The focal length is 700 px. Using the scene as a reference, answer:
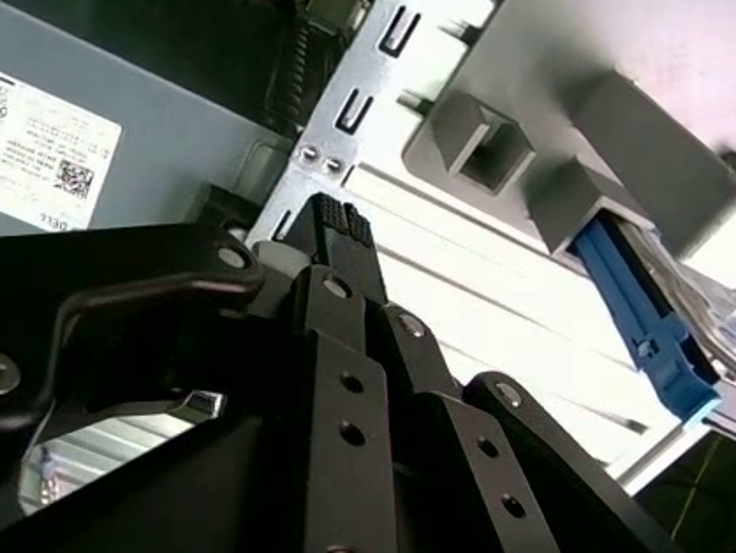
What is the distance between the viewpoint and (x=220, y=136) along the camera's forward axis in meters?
0.193

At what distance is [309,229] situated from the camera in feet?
0.502

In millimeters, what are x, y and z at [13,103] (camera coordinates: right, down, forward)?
(-99, -49, 184)

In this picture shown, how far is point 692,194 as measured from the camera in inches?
9.78

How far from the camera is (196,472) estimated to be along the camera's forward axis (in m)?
0.076

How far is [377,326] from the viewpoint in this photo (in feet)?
0.420

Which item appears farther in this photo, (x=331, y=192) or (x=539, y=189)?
(x=539, y=189)

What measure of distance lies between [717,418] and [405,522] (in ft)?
0.706

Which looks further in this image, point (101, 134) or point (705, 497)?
point (705, 497)

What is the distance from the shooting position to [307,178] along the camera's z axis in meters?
0.185

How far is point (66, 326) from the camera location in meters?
0.081

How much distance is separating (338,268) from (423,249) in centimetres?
26.6

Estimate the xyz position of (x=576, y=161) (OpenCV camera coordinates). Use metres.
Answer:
(0.105, -0.058, 0.368)

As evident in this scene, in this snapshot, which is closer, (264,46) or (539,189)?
(264,46)

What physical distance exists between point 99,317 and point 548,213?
1.015 ft

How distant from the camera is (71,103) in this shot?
0.608 ft

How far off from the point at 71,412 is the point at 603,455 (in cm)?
46.2

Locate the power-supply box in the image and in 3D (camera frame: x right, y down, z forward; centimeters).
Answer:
(27, 64), at (-9.2, -5.8, 17.9)
